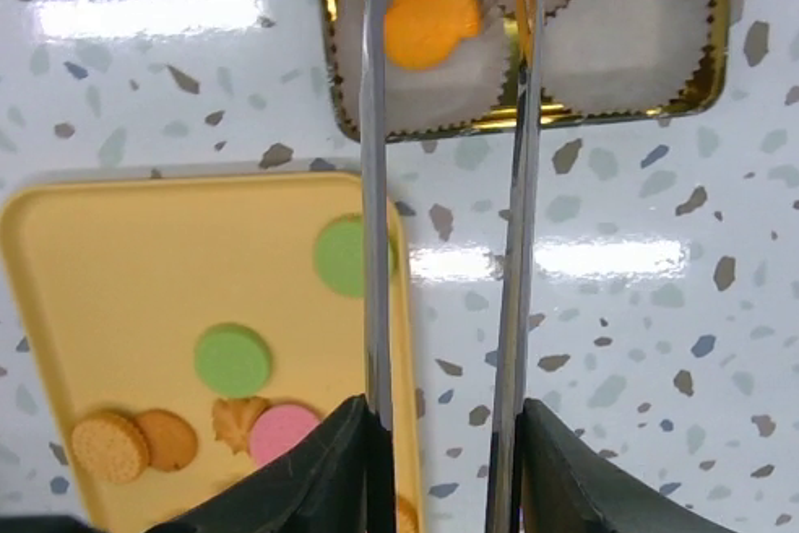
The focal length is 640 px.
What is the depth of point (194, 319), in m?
0.370
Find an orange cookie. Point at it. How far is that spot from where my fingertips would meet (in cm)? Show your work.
Where the fingertips would meet: pixel (445, 413), depth ≈ 14.9 cm
Orange cookie: pixel (172, 444), depth ≈ 39.6 cm
Ahead = object depth − fingertip depth = 39.6 − 14.9 = 24.7 cm
Right of the fingertips ≈ -17.2 cm
Down from the fingertips ≈ 4.9 cm
Distance = √(ahead² + right² + down²) = √(24.7² + (-17.2)² + 4.9²) = 30.5 cm
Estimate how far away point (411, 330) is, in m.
0.374
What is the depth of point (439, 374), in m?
0.387
